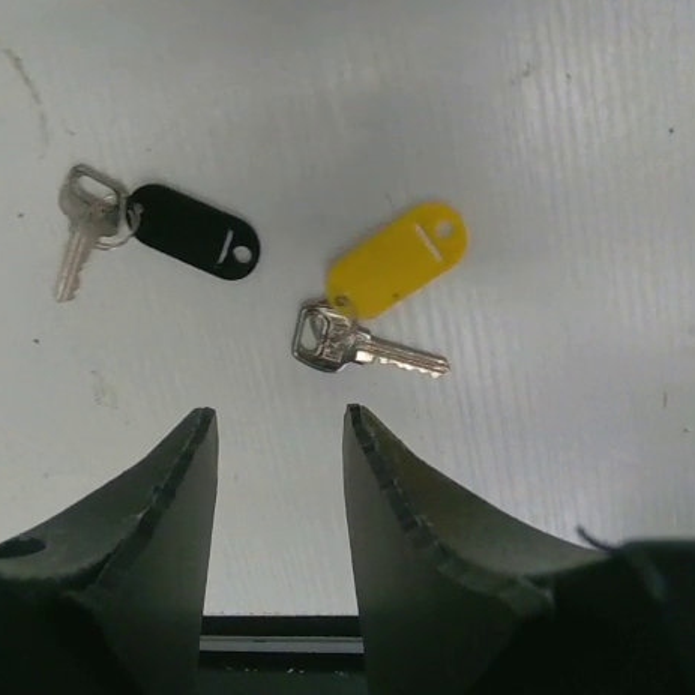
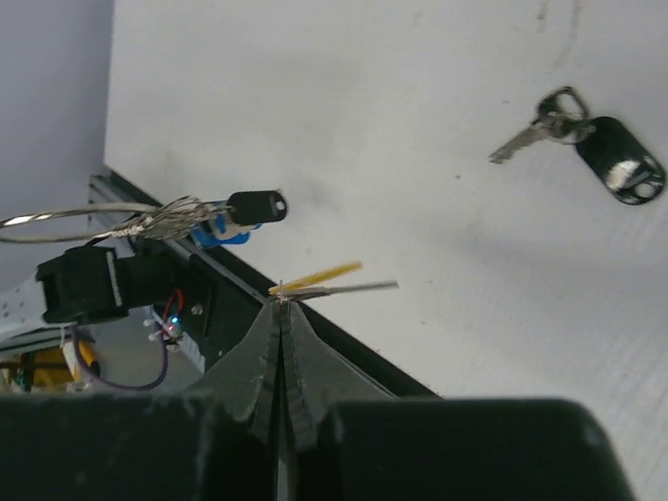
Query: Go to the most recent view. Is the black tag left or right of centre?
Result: right
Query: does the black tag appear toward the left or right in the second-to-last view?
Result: left
